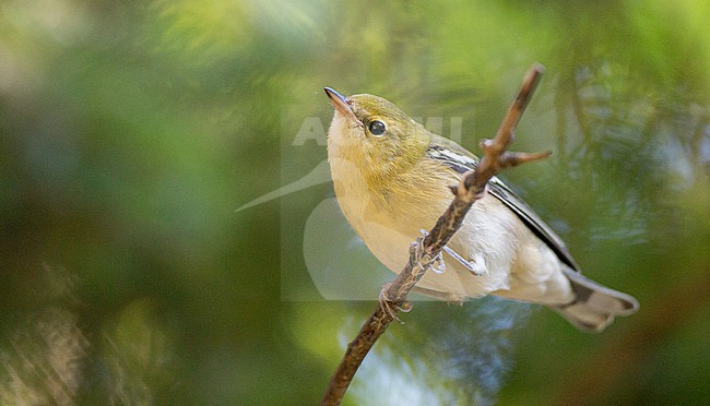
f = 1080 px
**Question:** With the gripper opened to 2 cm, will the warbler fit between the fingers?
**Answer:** no

